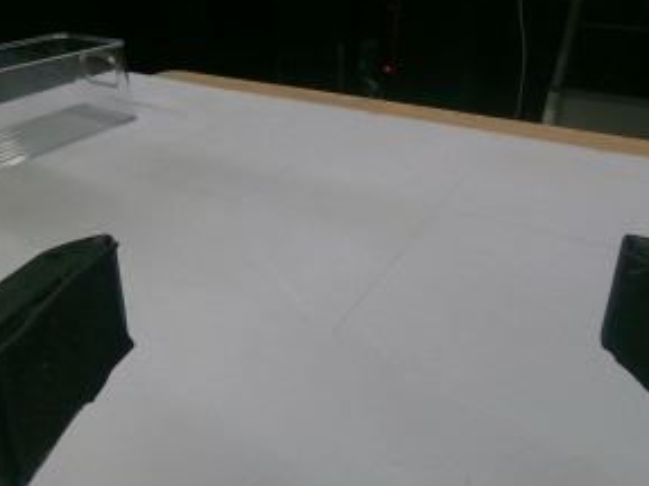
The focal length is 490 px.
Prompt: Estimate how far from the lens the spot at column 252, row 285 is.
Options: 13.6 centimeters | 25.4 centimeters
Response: 25.4 centimeters

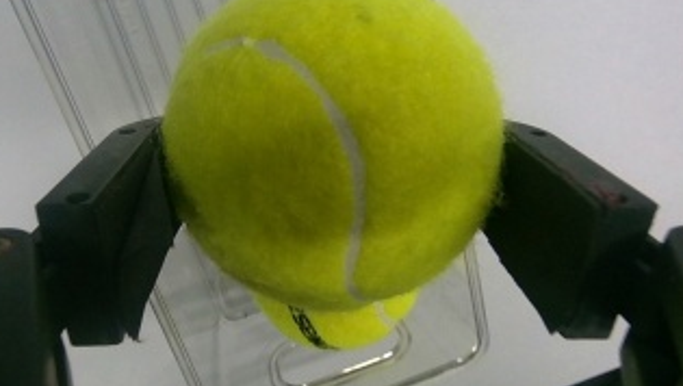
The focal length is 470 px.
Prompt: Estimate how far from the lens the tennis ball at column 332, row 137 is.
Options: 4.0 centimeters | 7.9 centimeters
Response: 7.9 centimeters

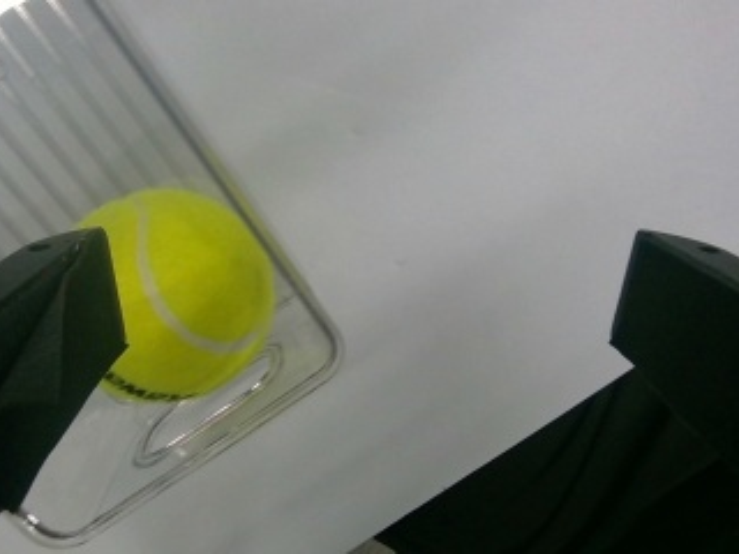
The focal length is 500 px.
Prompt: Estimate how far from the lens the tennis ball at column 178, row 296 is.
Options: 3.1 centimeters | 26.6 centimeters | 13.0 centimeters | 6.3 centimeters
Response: 13.0 centimeters

